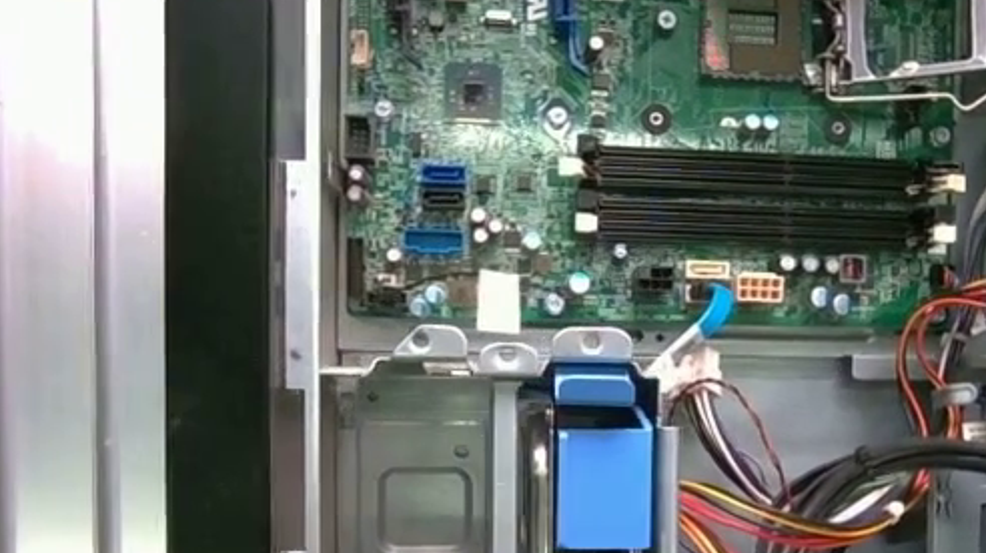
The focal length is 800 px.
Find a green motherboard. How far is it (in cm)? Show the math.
Location: (580, 95)
Opposite edges: (345, 118), (950, 118)
Size in pixels = 950 - 345 = 605 px
Physical size ≈ 24.6 cm
Depth = focal length * physical size / size in pixels = 800 * 24.6 / 605 = 32.5 cm
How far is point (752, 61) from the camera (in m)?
0.32
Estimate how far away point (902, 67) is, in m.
0.31
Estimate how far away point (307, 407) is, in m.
0.16
